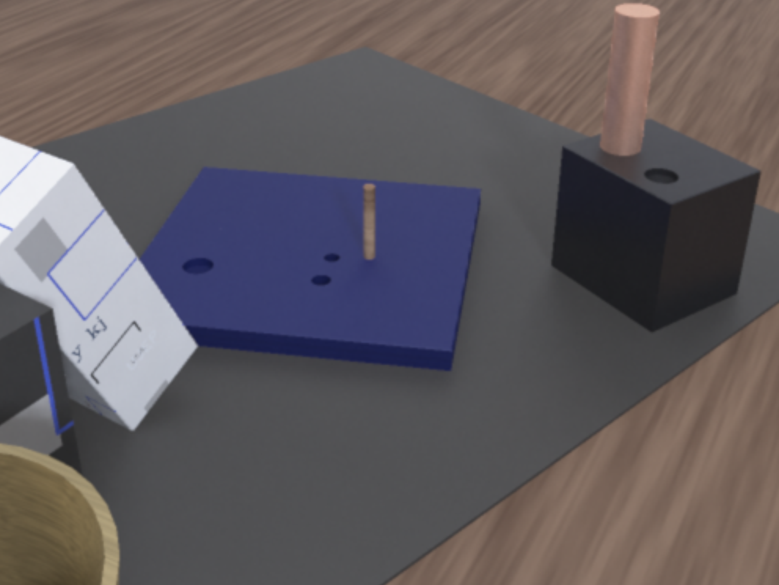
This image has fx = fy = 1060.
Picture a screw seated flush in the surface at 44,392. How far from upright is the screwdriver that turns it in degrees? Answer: About 90 deg.
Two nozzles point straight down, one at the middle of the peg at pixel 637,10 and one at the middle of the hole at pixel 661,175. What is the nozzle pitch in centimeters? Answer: About 3.1 cm.
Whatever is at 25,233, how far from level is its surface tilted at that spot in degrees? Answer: About 90 deg.
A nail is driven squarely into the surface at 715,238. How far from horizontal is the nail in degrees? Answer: About 0 deg.
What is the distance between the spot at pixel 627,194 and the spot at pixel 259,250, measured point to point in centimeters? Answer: About 17.1 cm.
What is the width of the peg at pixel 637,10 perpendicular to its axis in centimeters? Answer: About 1.8 cm.
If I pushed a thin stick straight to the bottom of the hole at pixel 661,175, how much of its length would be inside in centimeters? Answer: About 0.3 cm.
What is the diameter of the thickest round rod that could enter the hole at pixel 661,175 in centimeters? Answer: About 1.5 cm.
